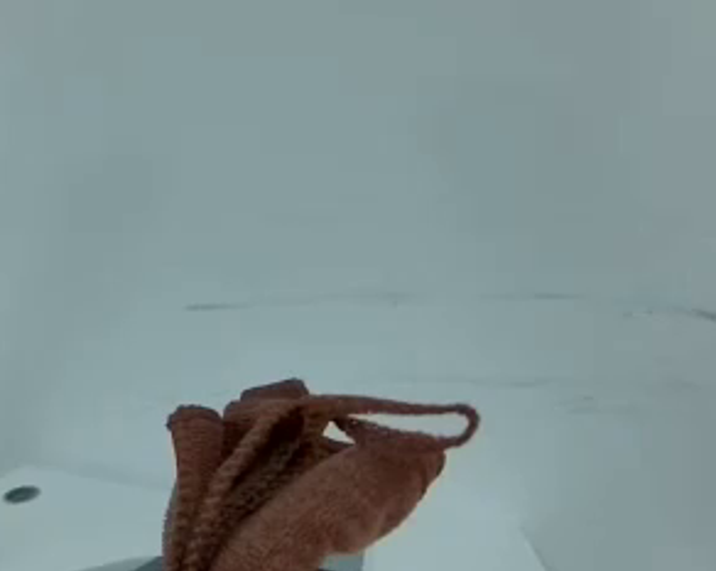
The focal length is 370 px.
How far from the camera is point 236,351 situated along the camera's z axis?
1.727 ft

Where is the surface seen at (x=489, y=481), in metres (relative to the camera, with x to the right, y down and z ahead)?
(0.198, 0.258, 0.492)

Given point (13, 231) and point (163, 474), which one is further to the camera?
point (13, 231)

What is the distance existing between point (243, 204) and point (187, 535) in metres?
0.526

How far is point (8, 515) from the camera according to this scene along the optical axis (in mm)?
315

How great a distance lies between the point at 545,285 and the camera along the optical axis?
1.692ft

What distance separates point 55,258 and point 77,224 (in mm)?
85

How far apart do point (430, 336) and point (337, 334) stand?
4.90 inches

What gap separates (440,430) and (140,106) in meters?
0.700

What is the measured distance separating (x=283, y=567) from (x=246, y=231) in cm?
51.8

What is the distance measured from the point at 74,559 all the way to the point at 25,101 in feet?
2.996

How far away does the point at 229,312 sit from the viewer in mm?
531

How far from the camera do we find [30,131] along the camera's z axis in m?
0.582

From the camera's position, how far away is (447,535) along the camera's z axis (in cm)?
45.3

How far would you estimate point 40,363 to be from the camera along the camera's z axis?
544mm

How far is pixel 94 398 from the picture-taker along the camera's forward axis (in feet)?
1.743

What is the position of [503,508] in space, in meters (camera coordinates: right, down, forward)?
(0.228, 0.297, 0.486)

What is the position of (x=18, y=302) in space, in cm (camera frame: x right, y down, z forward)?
(-68.0, -0.3, 55.8)

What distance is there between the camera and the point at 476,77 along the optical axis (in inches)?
21.41

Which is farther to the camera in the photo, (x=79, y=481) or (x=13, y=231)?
(x=13, y=231)
